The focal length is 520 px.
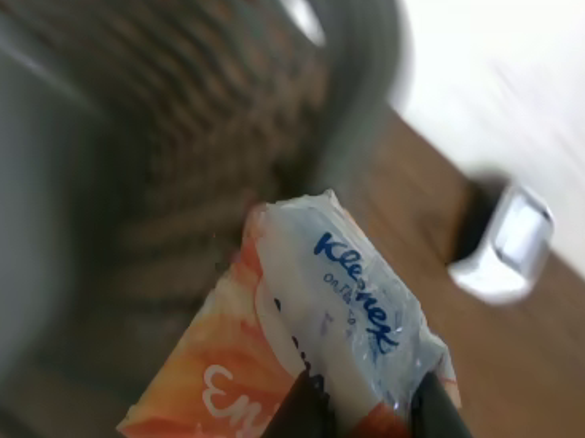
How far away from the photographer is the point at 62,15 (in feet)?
1.174

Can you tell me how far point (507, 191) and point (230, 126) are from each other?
0.383 metres

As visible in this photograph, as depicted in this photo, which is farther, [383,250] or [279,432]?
[383,250]

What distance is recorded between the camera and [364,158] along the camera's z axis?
217 mm

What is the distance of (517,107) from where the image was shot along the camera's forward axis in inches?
20.98

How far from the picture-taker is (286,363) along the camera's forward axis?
94 millimetres

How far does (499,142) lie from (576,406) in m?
0.415

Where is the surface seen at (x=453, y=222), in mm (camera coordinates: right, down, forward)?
(204, 4, 636)

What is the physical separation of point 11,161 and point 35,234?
0.052m

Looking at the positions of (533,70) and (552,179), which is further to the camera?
(552,179)

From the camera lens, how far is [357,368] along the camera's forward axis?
0.265 feet

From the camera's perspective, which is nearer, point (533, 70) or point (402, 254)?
point (533, 70)

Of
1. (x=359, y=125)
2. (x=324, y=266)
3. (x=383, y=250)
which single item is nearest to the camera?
(x=324, y=266)

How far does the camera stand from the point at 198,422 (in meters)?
0.106

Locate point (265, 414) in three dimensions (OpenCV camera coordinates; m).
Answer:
(-0.005, 0.036, 0.098)

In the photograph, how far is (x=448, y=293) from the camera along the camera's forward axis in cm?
61.0

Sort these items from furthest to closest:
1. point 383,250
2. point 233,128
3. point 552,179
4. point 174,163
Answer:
point 552,179 > point 383,250 > point 174,163 > point 233,128

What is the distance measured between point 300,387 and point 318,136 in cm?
17.4

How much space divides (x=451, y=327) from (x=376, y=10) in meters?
0.454

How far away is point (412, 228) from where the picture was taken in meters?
0.599

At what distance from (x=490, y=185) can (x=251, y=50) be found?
1.522ft

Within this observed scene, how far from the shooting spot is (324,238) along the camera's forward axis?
95 millimetres

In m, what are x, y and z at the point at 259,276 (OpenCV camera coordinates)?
(-0.006, 0.011, 0.101)
